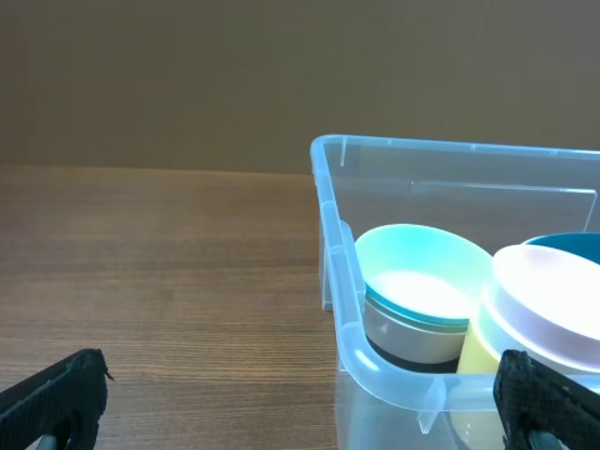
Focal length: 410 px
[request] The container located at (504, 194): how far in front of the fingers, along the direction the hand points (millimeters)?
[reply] 297 millimeters
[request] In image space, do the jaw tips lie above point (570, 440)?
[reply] yes
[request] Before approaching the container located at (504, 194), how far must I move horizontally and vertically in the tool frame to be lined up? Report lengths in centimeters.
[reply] right by 19.6 centimeters, then down by 7.3 centimeters
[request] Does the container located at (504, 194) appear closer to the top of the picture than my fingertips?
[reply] yes
